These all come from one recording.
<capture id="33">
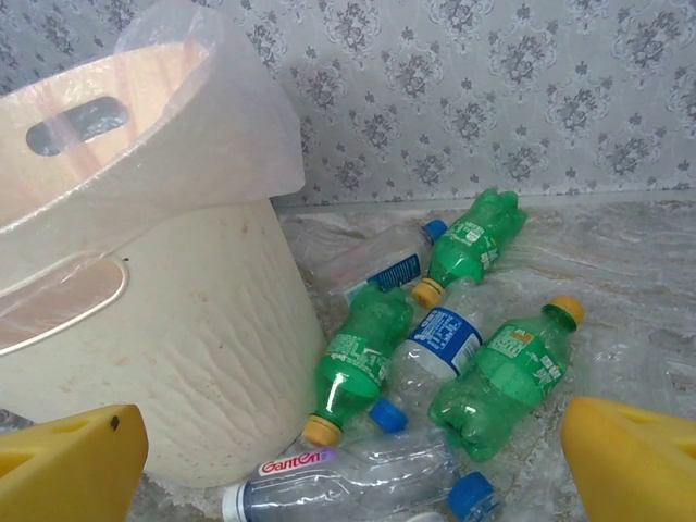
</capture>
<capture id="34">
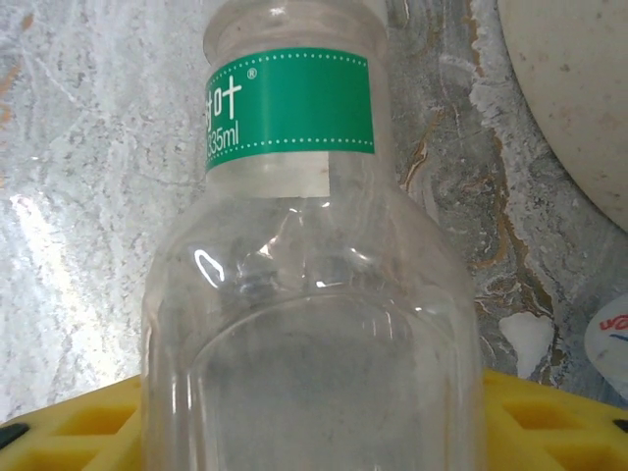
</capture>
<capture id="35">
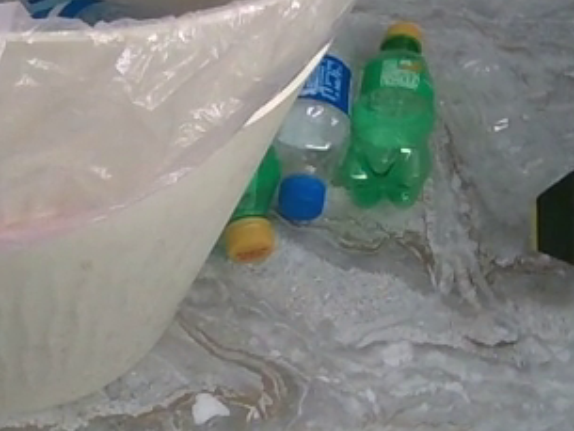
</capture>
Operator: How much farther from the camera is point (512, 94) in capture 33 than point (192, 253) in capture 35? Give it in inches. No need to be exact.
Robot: 6in
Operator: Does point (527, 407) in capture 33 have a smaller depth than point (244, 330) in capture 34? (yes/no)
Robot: no
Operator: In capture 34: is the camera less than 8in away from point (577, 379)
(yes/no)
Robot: yes
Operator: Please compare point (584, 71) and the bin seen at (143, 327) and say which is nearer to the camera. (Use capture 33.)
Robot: the bin seen at (143, 327)
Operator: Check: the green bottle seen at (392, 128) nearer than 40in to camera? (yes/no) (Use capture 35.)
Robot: yes
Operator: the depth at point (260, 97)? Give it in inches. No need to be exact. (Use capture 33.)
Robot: 10in
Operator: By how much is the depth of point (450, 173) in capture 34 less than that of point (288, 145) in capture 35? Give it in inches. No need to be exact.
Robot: 15in
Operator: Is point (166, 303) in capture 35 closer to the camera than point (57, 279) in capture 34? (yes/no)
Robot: no
